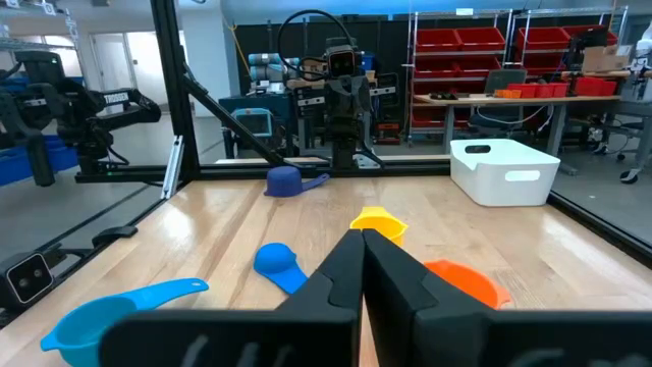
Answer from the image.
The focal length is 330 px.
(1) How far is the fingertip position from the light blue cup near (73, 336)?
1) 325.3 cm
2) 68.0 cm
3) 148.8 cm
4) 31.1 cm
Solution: 4
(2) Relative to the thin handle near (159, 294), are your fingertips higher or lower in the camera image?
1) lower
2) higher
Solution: 2
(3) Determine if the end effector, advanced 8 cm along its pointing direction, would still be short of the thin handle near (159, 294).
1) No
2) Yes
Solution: 2
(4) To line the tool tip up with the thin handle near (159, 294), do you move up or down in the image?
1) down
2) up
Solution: 1
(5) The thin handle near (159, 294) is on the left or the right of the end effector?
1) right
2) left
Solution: 2
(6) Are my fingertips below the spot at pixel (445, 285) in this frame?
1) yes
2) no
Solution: 2
